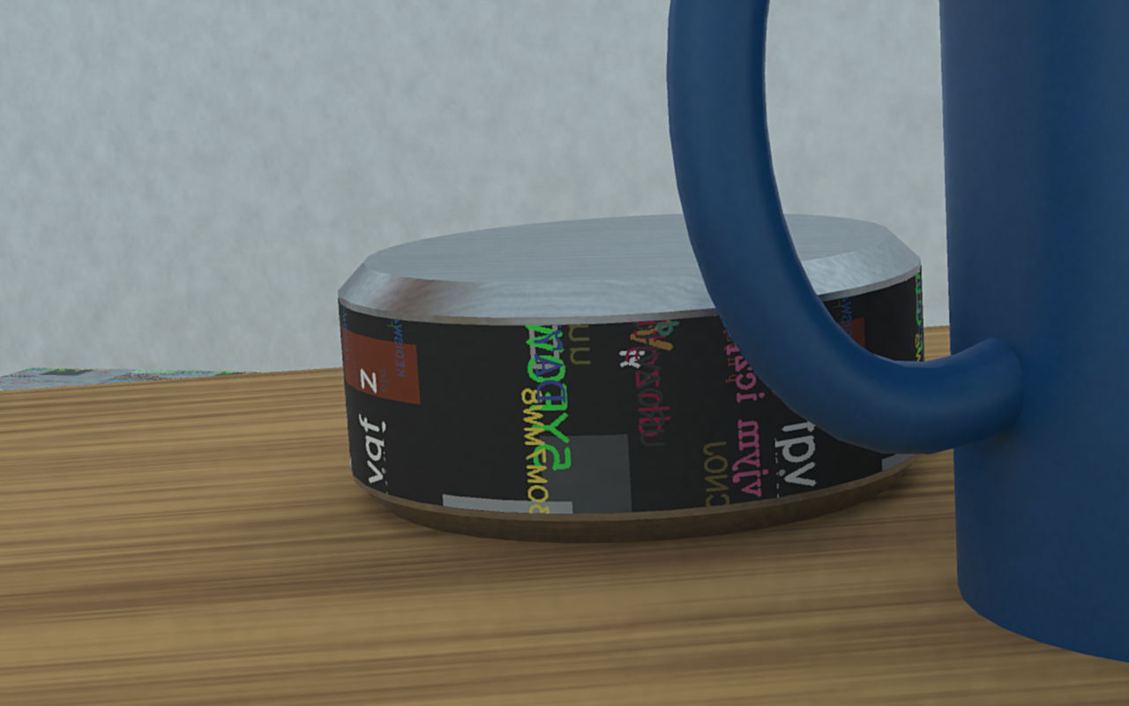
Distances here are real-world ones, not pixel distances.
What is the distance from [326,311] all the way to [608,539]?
4305 mm

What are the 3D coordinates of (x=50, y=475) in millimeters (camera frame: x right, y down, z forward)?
(-83, 20, 360)

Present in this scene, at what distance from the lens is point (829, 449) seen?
29.7 centimetres

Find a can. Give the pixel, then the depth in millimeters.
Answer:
[601,382], 288 millimeters

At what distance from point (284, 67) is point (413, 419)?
4.303 metres

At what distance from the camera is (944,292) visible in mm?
3678

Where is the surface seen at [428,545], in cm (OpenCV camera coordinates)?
(-1.8, 2.6, 30.0)

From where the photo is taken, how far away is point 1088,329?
23.0 centimetres

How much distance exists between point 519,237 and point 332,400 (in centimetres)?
8.1

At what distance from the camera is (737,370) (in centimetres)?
28.9

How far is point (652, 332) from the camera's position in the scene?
28.7cm

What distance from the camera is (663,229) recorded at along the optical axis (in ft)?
1.128

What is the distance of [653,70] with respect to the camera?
3.966 metres

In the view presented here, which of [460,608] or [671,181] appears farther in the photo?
[671,181]

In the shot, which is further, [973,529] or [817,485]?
[817,485]

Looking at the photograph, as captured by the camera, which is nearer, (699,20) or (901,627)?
(699,20)

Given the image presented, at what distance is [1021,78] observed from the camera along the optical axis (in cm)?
23.3

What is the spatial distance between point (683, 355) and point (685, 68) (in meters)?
0.071
